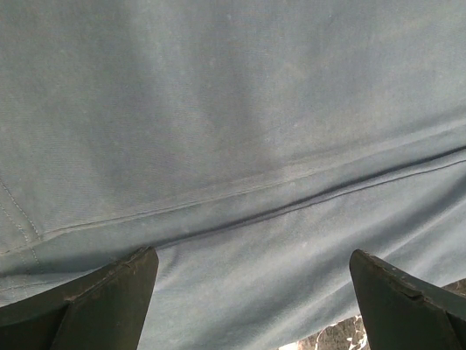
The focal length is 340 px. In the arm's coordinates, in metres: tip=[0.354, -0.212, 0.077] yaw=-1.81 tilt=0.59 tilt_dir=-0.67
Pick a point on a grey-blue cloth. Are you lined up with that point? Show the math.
Grey-blue cloth: at (259, 140)
Going straight down, the gripper lands at: (225, 210)
Offset right in the image ≈ 0.020 m
Offset up in the image ≈ 0.042 m
Image right, in the arm's axes = (cos(yaw), sin(yaw)) = (cos(-1.81), sin(-1.81)) = (-0.237, -0.972)
Image up, in the arm's axes = (-sin(yaw), cos(yaw)) = (0.972, -0.237)
Move = offset right * image right + offset up * image up = 0.020 * (-0.237, -0.972) + 0.042 * (0.972, -0.237) = (0.036, -0.029) m
Target = tip + move = (0.354, -0.212) + (0.036, -0.029) = (0.390, -0.241) m
Length of the move = sqrt(0.036^2 + (-0.029)^2) = 0.046 m
Lined up (within 0.02 m)? 0.046 >= 0.02, so no
